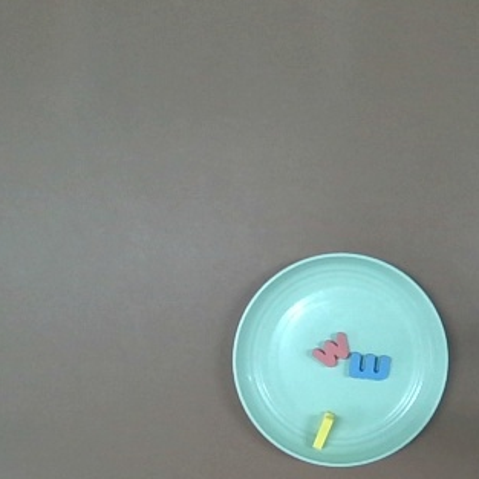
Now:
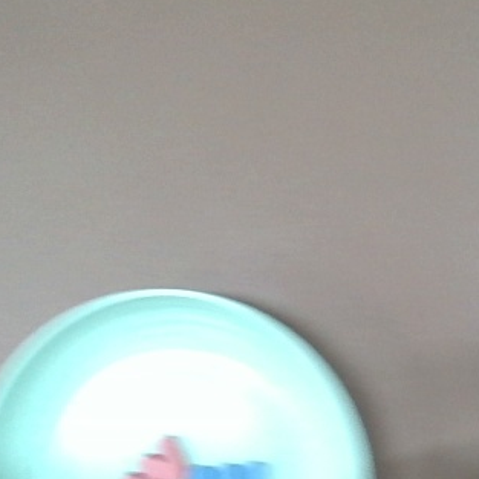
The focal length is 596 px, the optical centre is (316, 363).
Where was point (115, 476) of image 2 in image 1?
[307, 350]
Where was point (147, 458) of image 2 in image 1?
[326, 342]
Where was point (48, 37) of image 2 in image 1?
[313, 90]
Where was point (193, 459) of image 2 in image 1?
[350, 347]
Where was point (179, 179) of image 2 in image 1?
[373, 193]
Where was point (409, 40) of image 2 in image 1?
out of view
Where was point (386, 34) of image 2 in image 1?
out of view
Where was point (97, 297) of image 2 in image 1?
[312, 248]
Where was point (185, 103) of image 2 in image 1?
[385, 150]
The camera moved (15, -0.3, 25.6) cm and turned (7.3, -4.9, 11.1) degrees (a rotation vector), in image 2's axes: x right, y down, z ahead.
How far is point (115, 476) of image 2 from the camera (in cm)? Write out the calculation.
Same point in image 1: (307, 350)
Lens distortion: small
Without the rotation = (307, 350) rotated by (-7.3, 4.9, -11.1) degrees = (363, 423)
Shift in x = 363 − 115 = 248 px
Pixels from centre = 363 − 316 = 47 px
Depth = (focal length × move right − pixels from centre × move ahead) ÷ shift = (596 × 15 − 47 × 25.6) ÷ 248 = (8940 − 1203.2) ÷ 248 = 7736.8 ÷ 248 = 31.2 cm
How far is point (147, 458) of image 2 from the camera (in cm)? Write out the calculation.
Same point in image 1: (326, 342)
Lens distortion: small
Without the rotation = (326, 342) rotated by (-7.3, 4.9, -11.1) degrees = (380, 411)
Shift in x = 380 − 147 = 233 px
Pixels from centre = 380 − 316 = 64 px
Depth = (focal length × move right − pixels from centre × move ahead) ÷ shift = (596 × 15 − 64 × 25.6) ÷ 233 = (8940 − 1638.4) ÷ 233 = 7301.6 ÷ 233 = 31.3 cm
